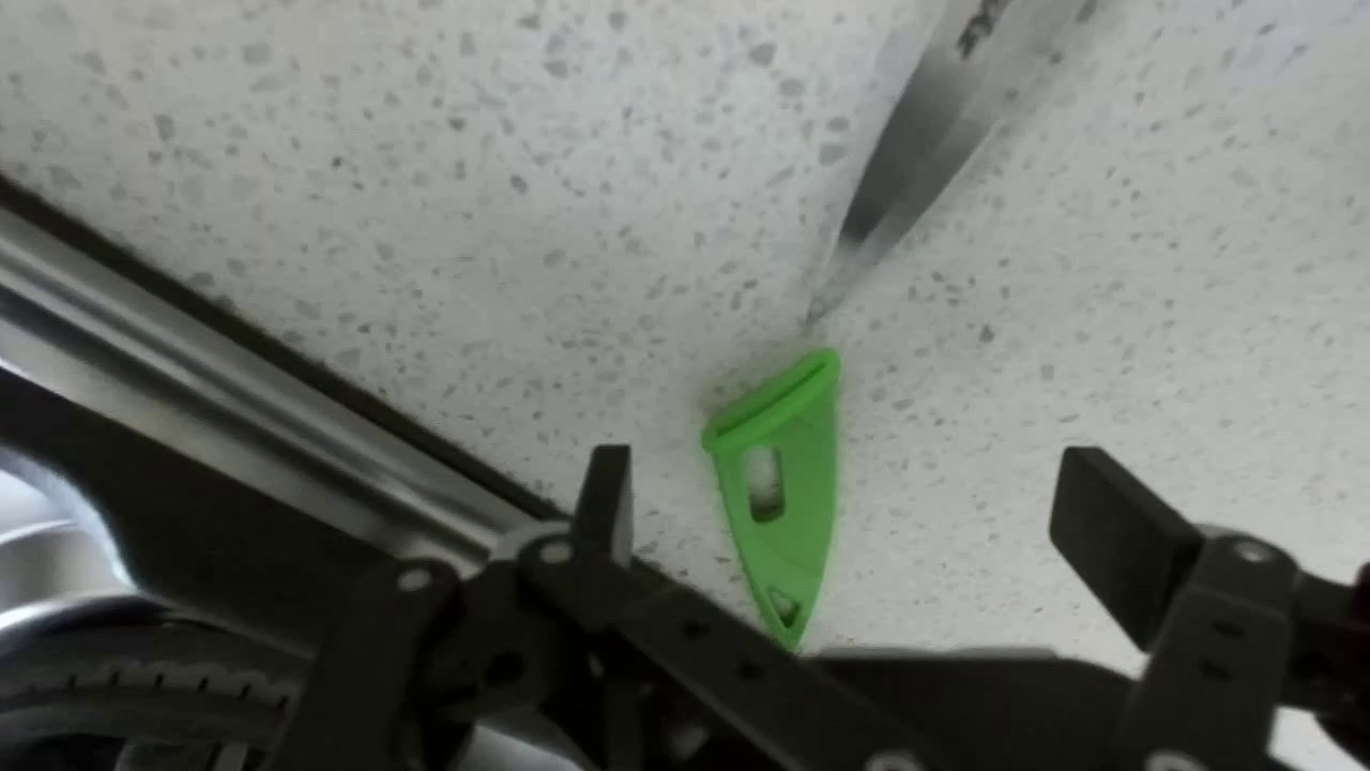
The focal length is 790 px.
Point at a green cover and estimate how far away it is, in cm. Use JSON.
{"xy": [777, 419], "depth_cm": 16.3}
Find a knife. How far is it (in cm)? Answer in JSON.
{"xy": [987, 51], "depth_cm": 12.2}
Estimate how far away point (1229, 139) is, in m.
0.140
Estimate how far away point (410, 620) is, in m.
0.098
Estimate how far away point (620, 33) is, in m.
0.118
